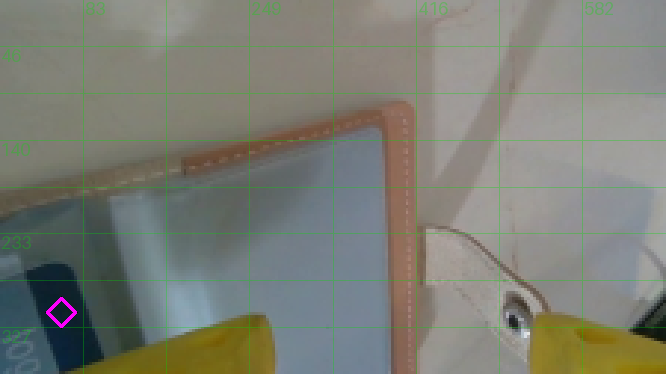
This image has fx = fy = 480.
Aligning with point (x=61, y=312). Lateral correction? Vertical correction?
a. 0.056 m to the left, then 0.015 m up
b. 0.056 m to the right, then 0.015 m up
a. 0.056 m to the left, then 0.015 m up

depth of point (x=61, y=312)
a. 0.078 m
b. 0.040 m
a. 0.078 m

